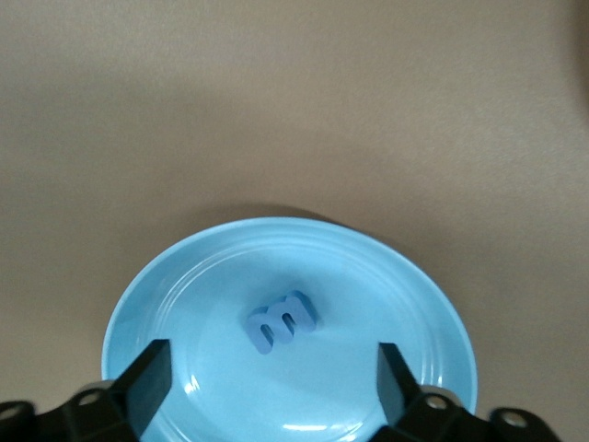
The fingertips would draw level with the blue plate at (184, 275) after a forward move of 2.3cm.
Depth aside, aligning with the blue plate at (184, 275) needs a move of 4.8cm left and 3.4cm up.
